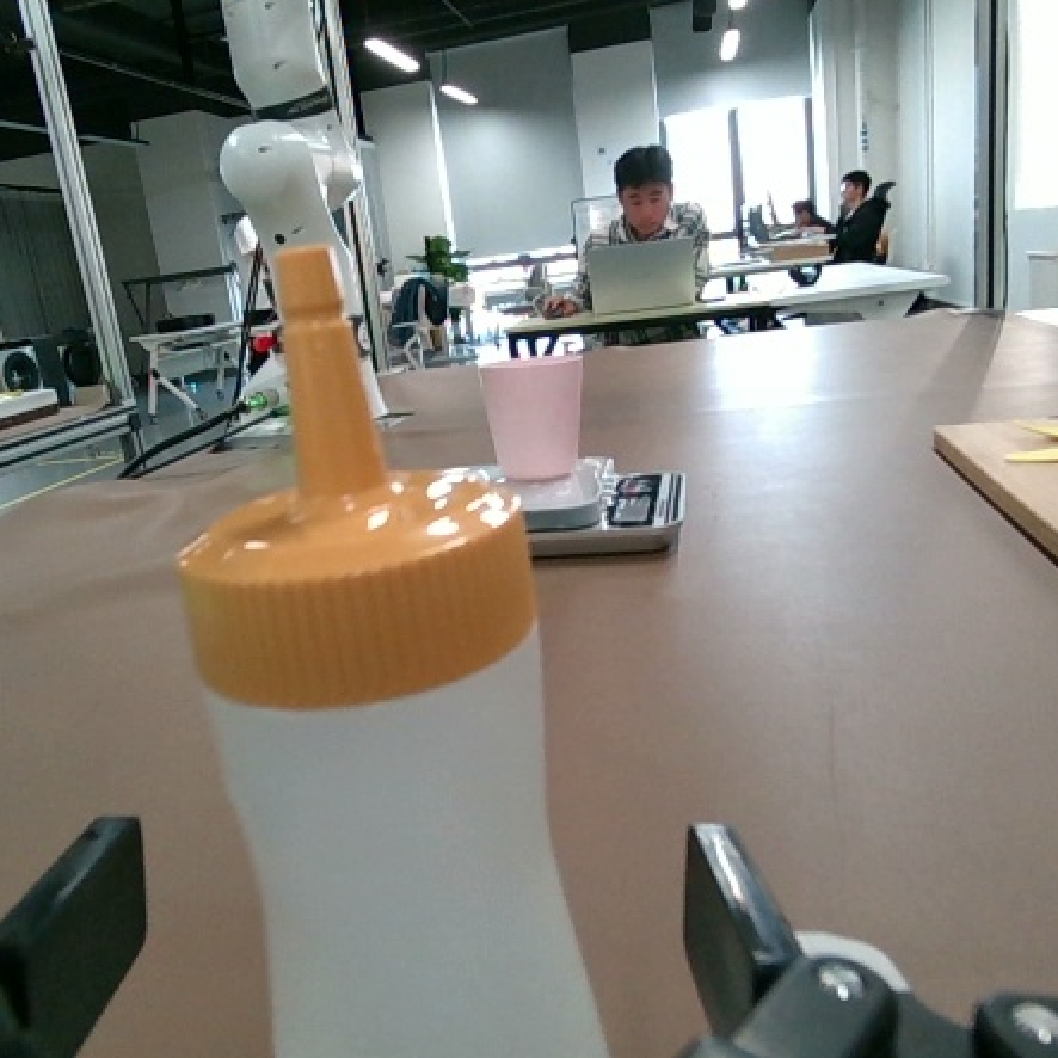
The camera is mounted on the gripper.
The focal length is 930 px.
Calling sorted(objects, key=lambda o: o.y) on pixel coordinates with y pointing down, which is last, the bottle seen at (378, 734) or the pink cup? The bottle
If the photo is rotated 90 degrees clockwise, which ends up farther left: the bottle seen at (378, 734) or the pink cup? The bottle
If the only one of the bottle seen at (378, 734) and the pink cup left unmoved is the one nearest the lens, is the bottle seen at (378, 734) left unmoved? Yes
